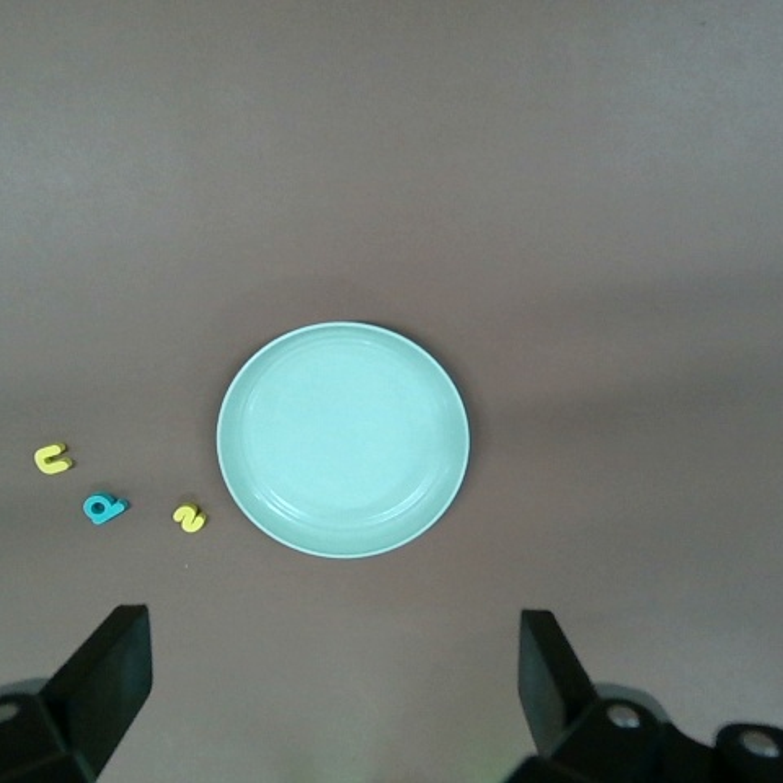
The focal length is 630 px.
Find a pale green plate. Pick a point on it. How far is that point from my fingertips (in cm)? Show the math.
Where the fingertips would meet: at (340, 623), depth ≈ 16.4 cm
Pale green plate: at (345, 442), depth ≈ 52.0 cm
Forward = object depth − fingertip depth = 52.0 − 16.4 = 35.6 cm
Right of the fingertips ≈ -2.0 cm
Down from the fingertips ≈ -2.0 cm
Total distance = √(forward² + right² + down²) = √(35.6² + (-2.0)² + (-2.0)²) = 35.7 cm
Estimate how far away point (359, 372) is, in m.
0.502
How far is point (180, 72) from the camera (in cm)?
44.0
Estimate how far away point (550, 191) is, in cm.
46.6
